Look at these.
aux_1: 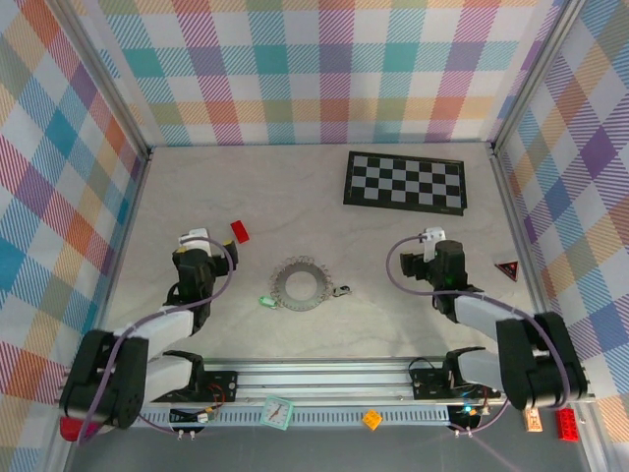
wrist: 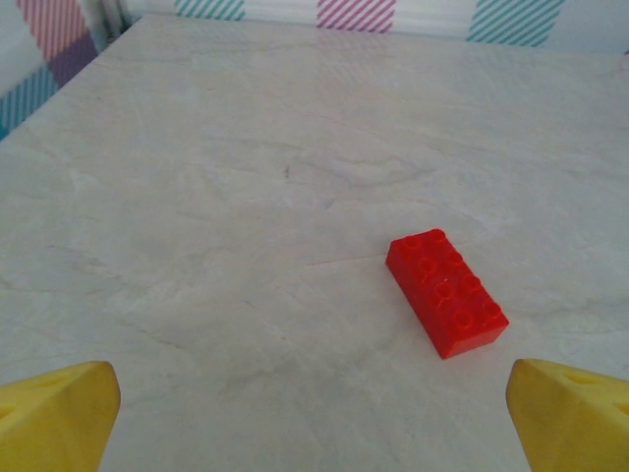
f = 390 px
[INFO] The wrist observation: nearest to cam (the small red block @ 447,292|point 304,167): the small red block @ 447,292
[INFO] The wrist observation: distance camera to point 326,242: 23.4 cm
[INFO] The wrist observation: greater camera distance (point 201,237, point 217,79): point 217,79
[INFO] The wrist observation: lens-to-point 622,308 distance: 20.9 cm
